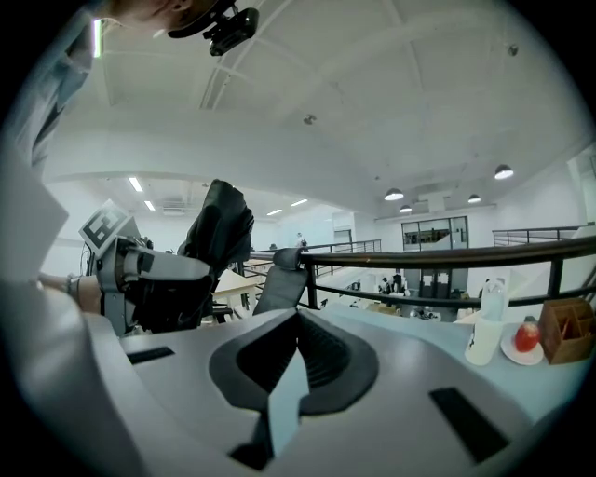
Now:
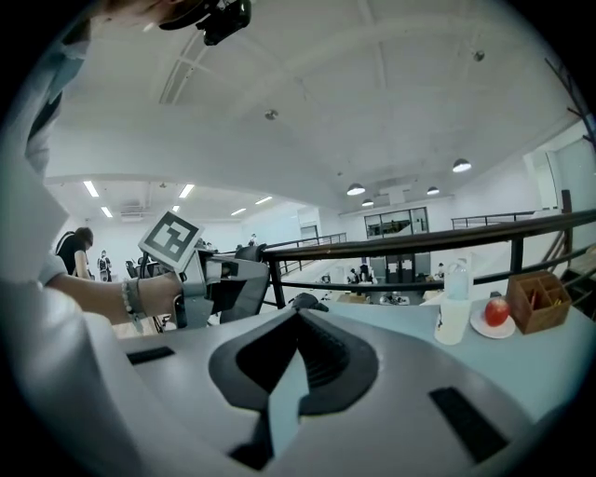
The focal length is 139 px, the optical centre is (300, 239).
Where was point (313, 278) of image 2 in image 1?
[343, 283]
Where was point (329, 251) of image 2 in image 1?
[368, 259]
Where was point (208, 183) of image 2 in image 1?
[245, 183]
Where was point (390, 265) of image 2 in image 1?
[425, 278]
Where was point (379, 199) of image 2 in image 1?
[418, 206]
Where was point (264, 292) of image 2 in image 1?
[300, 294]
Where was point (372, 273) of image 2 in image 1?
[405, 284]
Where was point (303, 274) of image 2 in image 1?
[333, 278]
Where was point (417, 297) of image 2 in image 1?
[450, 314]
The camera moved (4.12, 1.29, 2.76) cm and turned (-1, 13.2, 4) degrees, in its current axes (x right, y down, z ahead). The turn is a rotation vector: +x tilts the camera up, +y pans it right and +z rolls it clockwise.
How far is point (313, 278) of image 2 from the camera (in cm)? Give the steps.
Match in image 1: (343, 283)
Lens distortion: small
With the camera's turn undone = (343, 283) rotated by (1, -13.2, -4) degrees = (312, 277)
Disparity in x = 312 - 313 = -1 px, too small to triangulate
Estimated depth ≈ 394.5 cm
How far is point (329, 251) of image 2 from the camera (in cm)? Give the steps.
Match in image 1: (368, 259)
Lens distortion: small
With the camera's turn undone = (368, 259) rotated by (1, -13.2, -4) degrees = (333, 252)
Disparity in x = 333 - 329 = 4 px, too small to triangulate
Estimated depth ≈ 69.6 cm
